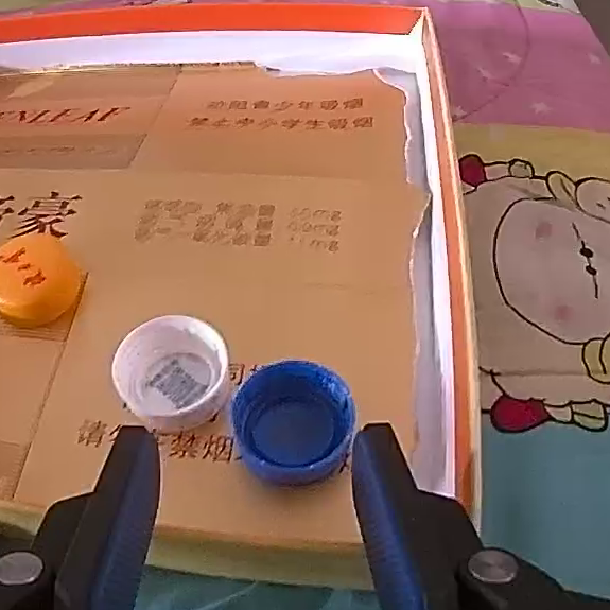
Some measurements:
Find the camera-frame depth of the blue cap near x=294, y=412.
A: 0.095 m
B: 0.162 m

B: 0.162 m

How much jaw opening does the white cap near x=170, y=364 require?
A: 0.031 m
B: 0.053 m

A: 0.031 m

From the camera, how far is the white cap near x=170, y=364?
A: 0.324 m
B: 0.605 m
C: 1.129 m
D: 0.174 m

D: 0.174 m

